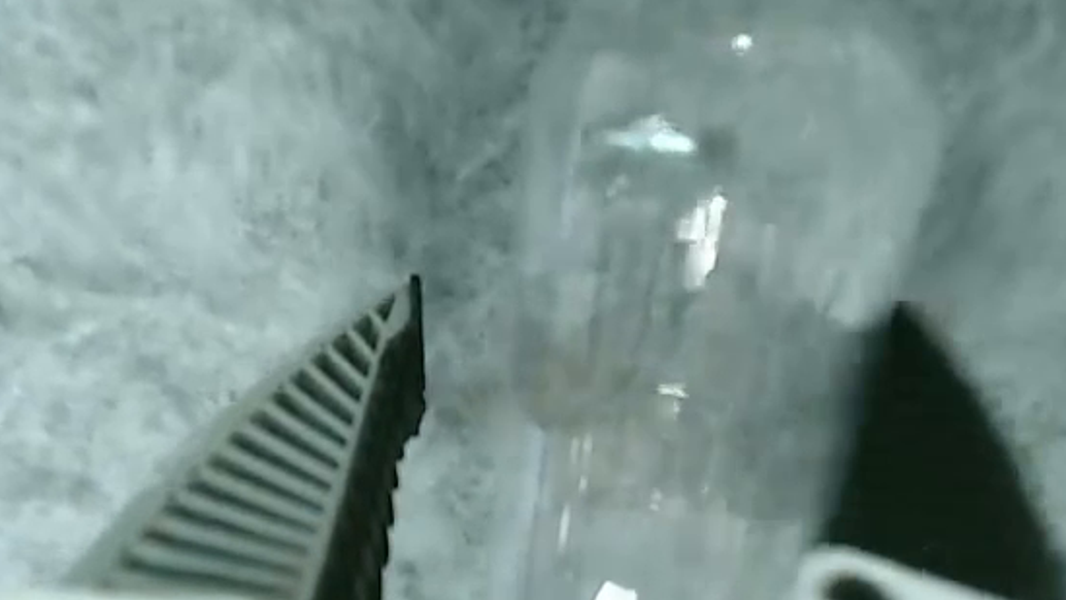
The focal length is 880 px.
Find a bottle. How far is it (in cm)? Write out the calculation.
Location: (732, 158)
Endpoints: (520, 216), (905, 251)
Span in pixels = √((905 − 520)² + (251 − 216)²) = 387 px
Physical span ≈ 5.7 cm
Distance = focal length × physical span ÷ span in pixels = 880 × 5.7 ÷ 387 = 13.0 cm
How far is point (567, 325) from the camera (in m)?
0.129
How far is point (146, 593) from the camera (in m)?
0.078
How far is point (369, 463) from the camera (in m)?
0.102
